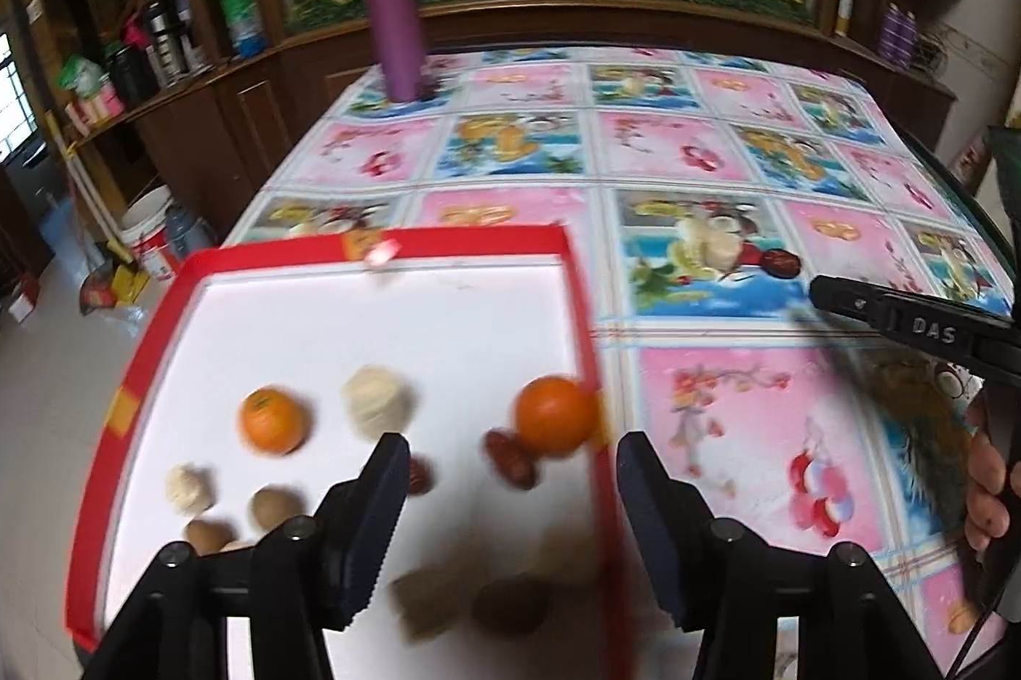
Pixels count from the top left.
Which of these two is further from the camera: the orange near column 558, row 414, the red-rimmed white tray? Answer in a sentence.
The red-rimmed white tray, it's more distant.
I'm curious how wide the orange near column 558, row 414 is. Round it. Tell me briefly.
Maybe 3 cm.
